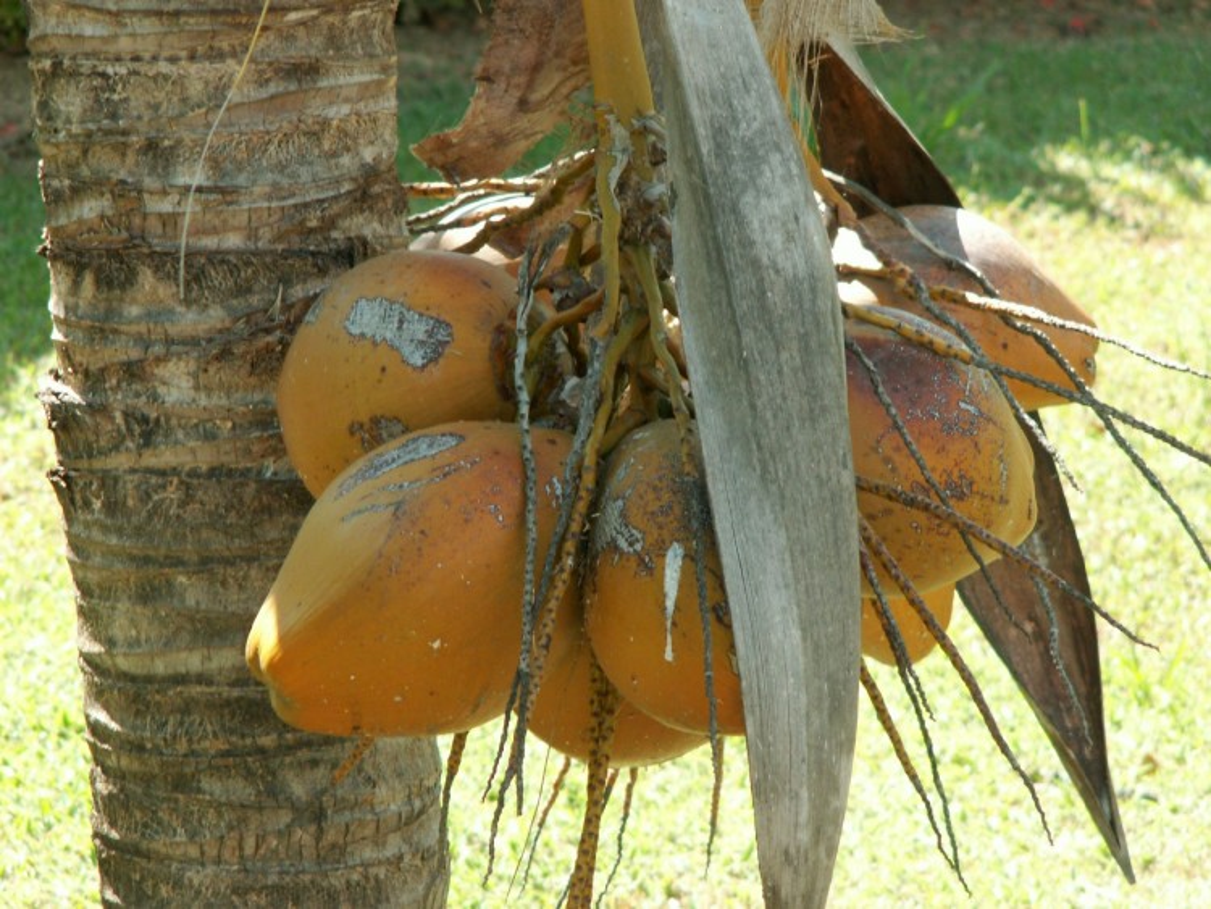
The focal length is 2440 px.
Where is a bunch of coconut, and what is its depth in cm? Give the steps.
Location: (648, 540)
Edges: (280, 572), (1087, 378)
Size in pixels = √((1087 - 280)² + (572 - 378)²) = 830 px
Actual size ≈ 52.1 cm
Distance = focal length · actual size / size in pixels = 2440 · 52.1 / 830 = 153.2 cm
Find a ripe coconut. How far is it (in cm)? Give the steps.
Location: (410, 585)
Edges: (304, 727), (536, 430)
Size in pixels = √((536 - 304)² + (727 - 430)²) = 377 px
Actual size ≈ 23.4 cm
Distance = focal length · actual size / size in pixels = 2440 · 23.4 / 377 = 151.4 cm
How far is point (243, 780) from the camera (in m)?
2.016
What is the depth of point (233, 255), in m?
1.891
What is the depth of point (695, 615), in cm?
147.3
